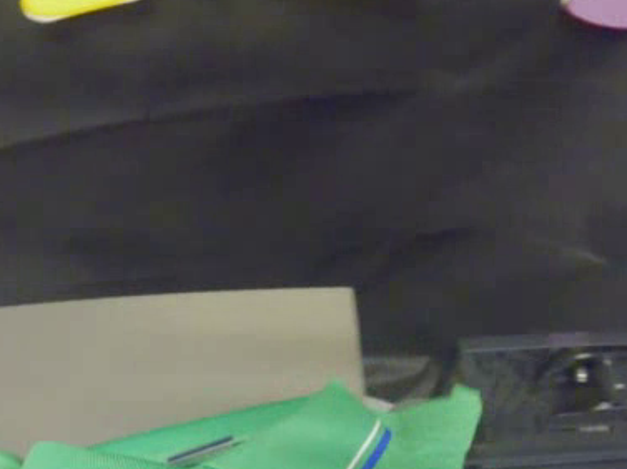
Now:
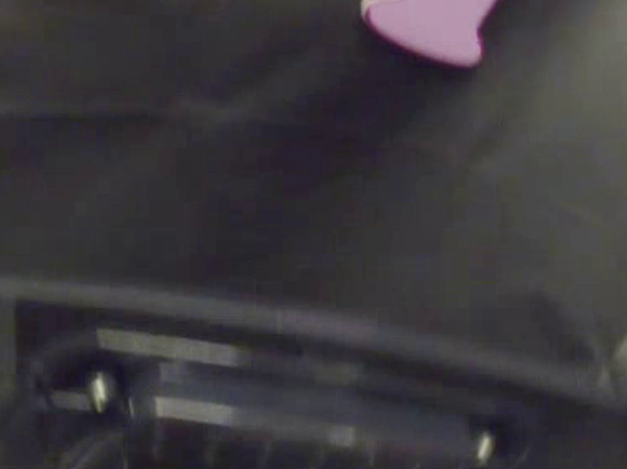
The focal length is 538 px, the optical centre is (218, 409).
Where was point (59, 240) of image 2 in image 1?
[340, 193]
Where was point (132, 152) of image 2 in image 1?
[399, 119]
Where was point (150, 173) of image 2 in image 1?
[415, 135]
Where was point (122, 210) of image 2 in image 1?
[393, 164]
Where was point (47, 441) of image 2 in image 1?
[542, 395]
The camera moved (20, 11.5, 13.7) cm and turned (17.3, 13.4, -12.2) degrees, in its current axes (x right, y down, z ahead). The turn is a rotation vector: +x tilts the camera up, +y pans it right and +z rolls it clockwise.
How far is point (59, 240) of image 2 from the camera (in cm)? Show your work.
Match in image 1: (340, 193)
Lens distortion: too large to triangulate
Depth ≈ 50.2 cm
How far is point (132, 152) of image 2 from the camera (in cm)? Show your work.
Match in image 1: (399, 119)
Lens distortion: too large to triangulate
Depth ≈ 43.3 cm
